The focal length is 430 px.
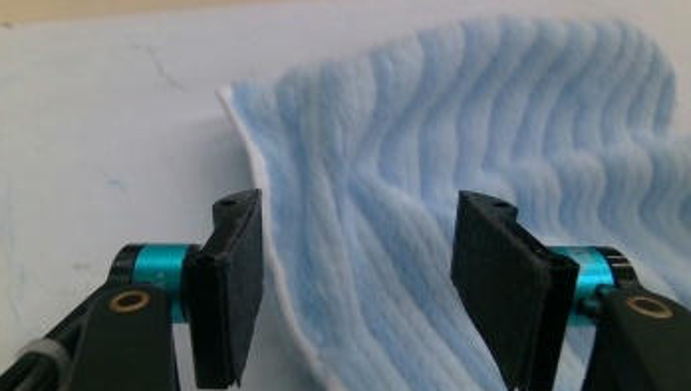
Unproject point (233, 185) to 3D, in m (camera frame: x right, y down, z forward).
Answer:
(-0.044, -0.004, 0.164)

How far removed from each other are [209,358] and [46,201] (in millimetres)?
111

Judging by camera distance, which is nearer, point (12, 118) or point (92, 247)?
point (92, 247)

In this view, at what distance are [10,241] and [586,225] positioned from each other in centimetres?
21.2

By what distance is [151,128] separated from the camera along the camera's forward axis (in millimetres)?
174

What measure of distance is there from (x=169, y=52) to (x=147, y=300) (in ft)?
0.58

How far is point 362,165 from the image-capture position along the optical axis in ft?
0.47

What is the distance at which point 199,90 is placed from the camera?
0.641 ft

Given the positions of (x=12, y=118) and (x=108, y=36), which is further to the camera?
(x=108, y=36)

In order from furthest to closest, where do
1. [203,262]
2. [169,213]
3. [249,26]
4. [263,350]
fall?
[249,26] → [169,213] → [263,350] → [203,262]

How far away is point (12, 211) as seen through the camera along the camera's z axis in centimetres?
13.7

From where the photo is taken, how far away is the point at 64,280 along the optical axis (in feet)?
0.41

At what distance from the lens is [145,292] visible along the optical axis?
0.218 feet

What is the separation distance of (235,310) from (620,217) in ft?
0.56

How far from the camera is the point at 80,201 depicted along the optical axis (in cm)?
14.5

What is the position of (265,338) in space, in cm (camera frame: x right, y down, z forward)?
(-2.2, 3.8, 11.3)

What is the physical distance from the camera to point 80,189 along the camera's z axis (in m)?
0.15

